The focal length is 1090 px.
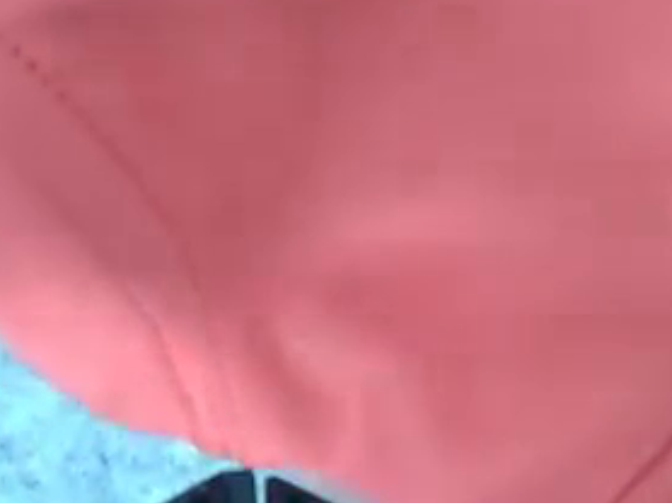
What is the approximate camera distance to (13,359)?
0.171 meters

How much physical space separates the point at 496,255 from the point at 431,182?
1.4 centimetres

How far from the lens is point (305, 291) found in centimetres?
15.1

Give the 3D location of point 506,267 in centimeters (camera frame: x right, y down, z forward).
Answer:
(2.3, 0.2, 15.1)

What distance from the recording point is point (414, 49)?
0.470ft

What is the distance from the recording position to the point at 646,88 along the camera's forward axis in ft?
0.495

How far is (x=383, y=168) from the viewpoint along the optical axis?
14.6cm

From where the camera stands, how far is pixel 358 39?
0.142 m

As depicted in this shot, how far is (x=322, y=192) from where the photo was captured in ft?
0.478

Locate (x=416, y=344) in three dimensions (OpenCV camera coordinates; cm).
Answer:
(1.1, 1.3, 15.3)

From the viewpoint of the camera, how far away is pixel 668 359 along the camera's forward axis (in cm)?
15.5

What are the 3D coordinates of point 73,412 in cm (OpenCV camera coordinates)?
(-4.2, 2.6, 17.5)

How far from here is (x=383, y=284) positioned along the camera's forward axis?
0.498ft
